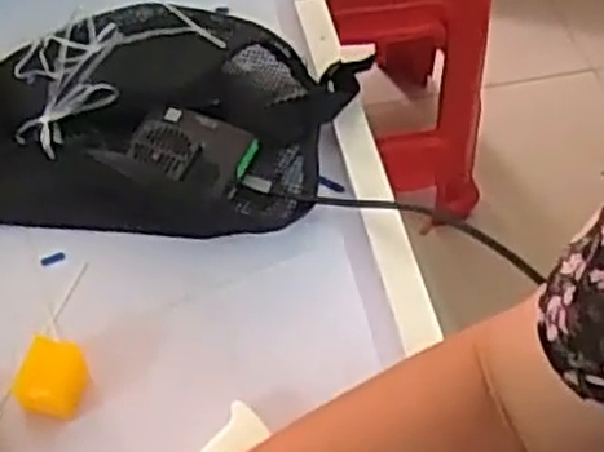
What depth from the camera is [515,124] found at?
1640 mm

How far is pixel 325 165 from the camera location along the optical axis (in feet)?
2.115

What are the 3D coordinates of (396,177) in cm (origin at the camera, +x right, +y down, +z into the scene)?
(13.4, -7.1, 138.2)

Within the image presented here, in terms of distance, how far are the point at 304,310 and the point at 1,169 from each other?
222mm

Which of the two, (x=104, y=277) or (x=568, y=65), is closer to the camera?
(x=104, y=277)

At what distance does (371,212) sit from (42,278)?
215 mm

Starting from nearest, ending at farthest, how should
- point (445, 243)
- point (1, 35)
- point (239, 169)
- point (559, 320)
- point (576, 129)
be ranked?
point (559, 320) → point (239, 169) → point (1, 35) → point (445, 243) → point (576, 129)

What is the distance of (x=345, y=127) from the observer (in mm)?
647

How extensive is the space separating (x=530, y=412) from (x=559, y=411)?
0.012 meters

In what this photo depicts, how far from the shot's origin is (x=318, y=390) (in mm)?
547

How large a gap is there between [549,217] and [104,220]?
103.5cm

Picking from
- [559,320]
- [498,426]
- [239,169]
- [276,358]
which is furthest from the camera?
[239,169]

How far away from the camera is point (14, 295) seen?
0.581m

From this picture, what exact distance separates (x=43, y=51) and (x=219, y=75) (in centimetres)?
13.3

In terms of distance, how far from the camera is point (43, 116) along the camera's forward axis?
613mm

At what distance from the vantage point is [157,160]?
586 mm

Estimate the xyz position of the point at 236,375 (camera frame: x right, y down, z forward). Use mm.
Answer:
(-40, 88, 560)

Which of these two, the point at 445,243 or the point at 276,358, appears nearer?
the point at 276,358

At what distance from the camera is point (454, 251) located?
1.490m

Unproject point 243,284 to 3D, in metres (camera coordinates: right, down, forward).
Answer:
(-0.037, 0.037, 0.597)

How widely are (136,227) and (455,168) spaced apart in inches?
34.64

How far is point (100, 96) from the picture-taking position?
23.65 inches

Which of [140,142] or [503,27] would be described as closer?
[140,142]
